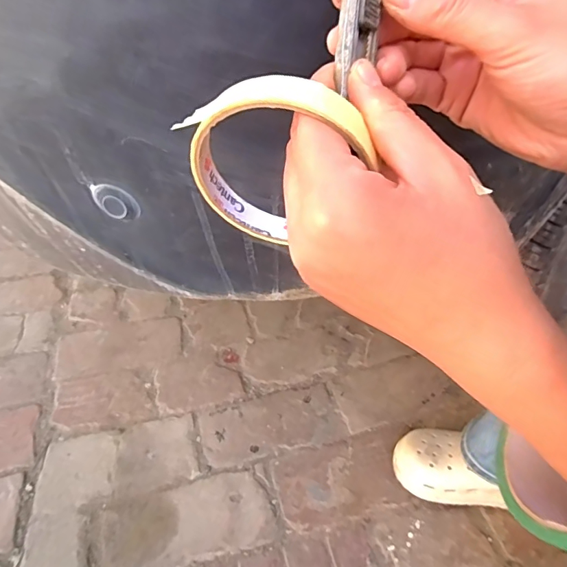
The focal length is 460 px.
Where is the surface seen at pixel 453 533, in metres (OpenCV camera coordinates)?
(0.232, 0.341, 0.622)

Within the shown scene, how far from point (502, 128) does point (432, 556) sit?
0.584 meters

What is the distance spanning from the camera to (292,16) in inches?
8.40

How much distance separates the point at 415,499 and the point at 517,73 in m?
0.618

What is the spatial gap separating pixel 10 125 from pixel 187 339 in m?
0.640

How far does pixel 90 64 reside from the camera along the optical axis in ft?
0.755

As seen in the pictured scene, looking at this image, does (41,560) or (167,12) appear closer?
(167,12)

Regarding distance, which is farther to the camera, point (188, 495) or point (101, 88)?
point (188, 495)

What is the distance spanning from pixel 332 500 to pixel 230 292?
41.3cm

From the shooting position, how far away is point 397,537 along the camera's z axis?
618mm

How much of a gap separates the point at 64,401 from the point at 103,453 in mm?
137

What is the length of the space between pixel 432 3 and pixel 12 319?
961mm

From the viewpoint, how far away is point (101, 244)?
354 mm

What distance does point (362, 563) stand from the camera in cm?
59.6

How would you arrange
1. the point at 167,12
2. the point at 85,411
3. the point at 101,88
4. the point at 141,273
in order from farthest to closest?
the point at 85,411, the point at 141,273, the point at 101,88, the point at 167,12

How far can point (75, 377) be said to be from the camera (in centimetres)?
82.0

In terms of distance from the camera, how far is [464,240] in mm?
160

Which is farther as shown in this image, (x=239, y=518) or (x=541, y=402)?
(x=239, y=518)

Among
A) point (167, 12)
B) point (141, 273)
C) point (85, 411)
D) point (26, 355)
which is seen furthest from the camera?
point (26, 355)

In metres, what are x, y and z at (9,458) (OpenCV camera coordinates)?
(-0.423, 0.271, 0.705)

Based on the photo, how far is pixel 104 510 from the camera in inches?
25.46

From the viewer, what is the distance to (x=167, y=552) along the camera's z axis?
0.609 m

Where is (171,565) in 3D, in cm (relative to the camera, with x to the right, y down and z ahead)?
(-14.7, 37.1, 59.8)
